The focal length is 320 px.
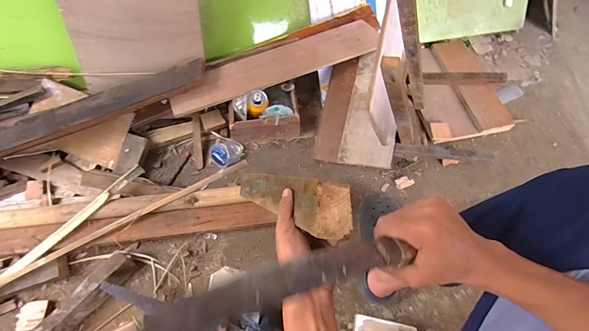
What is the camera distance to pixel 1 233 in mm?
754

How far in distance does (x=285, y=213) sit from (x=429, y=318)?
1.966 ft

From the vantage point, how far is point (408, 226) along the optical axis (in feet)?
1.032

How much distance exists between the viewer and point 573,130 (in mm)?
1006

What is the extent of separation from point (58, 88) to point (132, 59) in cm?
21.0

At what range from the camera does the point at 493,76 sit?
2.572 feet

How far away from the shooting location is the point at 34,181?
2.806ft

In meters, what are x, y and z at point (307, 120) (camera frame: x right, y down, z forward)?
(0.041, -0.141, 0.994)

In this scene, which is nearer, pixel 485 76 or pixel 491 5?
pixel 485 76

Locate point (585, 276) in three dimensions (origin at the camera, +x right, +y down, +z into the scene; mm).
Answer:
(341, 130, 370)

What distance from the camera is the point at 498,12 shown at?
1.054 meters

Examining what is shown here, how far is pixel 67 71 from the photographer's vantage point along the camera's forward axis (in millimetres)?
894

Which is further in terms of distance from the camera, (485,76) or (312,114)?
(312,114)

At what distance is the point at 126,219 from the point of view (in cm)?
77.9

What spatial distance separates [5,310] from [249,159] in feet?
2.285

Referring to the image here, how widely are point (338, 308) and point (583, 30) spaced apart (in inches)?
52.77

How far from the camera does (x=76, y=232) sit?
0.779 m

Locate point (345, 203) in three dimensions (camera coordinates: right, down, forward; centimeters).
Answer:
(5.4, 4.0, 33.3)

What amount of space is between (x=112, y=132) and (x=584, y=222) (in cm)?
101.2

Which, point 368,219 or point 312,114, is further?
point 312,114

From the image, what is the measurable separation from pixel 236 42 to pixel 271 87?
23.0 centimetres
